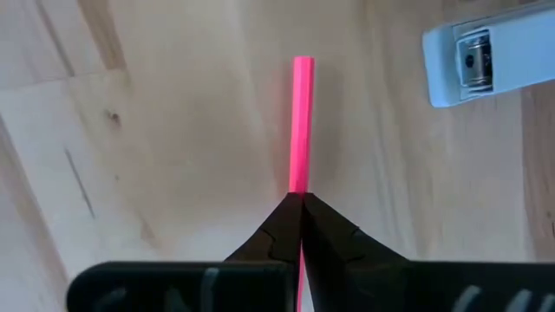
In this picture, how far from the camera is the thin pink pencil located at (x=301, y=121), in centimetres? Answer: 11.2
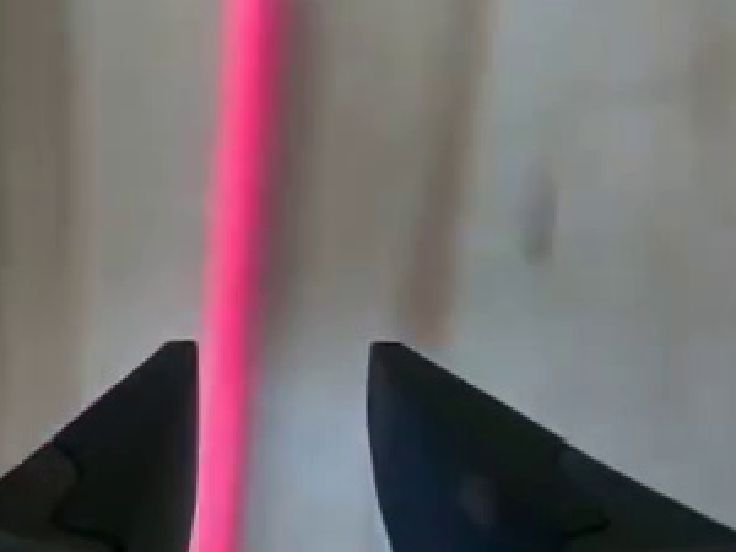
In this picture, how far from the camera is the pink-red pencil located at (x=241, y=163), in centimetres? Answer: 12.4
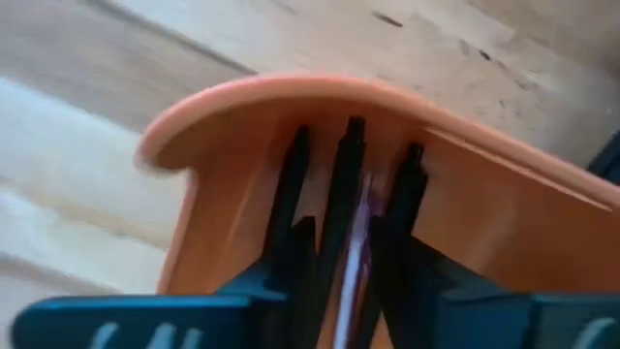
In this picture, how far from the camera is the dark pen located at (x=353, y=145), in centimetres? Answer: 12.2
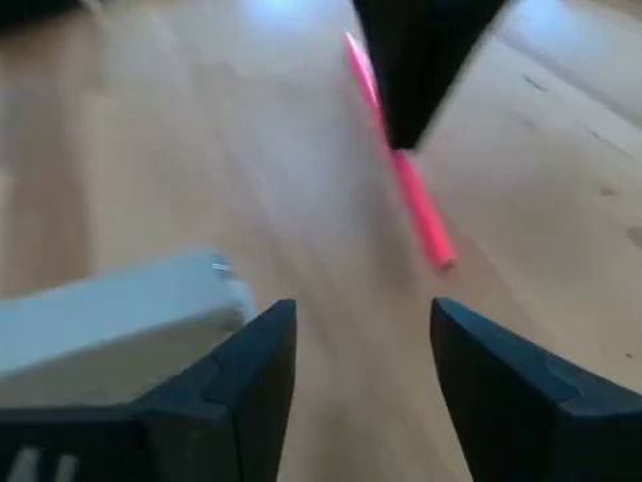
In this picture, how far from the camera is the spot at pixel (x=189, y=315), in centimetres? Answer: 11.5
